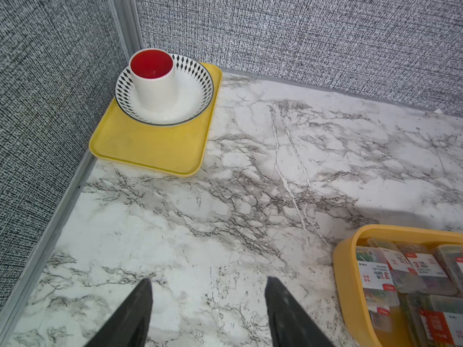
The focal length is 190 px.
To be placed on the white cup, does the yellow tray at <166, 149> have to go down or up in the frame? Up
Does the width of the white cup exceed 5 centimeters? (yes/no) Yes
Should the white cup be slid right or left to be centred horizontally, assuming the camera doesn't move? Right
